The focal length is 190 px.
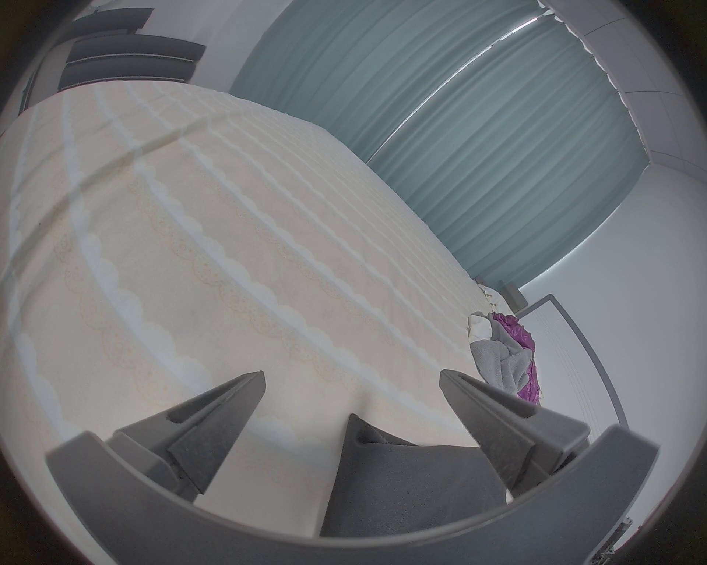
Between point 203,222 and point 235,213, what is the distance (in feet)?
0.121

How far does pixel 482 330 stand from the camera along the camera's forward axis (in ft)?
1.415

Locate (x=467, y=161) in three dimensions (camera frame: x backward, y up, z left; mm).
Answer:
(-1079, 857, -805)

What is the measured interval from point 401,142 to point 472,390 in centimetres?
152.9

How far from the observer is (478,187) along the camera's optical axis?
114.5 centimetres

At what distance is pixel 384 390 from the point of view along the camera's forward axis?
0.532 feet

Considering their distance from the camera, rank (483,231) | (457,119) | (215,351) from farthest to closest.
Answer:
(483,231)
(457,119)
(215,351)

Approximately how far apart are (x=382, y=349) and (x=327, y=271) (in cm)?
10.3

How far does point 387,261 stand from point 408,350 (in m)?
0.165

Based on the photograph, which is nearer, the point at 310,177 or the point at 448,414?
the point at 448,414

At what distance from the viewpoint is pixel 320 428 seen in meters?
0.107

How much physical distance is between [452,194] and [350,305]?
4.708 feet

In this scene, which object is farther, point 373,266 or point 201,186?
point 373,266

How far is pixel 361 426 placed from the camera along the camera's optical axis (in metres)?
0.121

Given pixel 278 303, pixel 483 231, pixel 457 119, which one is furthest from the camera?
pixel 483 231

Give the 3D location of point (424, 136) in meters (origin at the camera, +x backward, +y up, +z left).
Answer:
(-1.080, 1.022, -0.499)

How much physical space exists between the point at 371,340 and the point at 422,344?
0.342 feet

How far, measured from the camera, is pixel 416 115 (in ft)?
3.339

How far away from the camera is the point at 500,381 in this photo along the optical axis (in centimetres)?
32.5

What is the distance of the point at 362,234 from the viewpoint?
0.335 meters

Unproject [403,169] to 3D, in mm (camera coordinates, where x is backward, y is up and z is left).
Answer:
(-1240, 831, -368)

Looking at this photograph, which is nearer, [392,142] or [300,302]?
[300,302]

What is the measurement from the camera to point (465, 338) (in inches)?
15.56
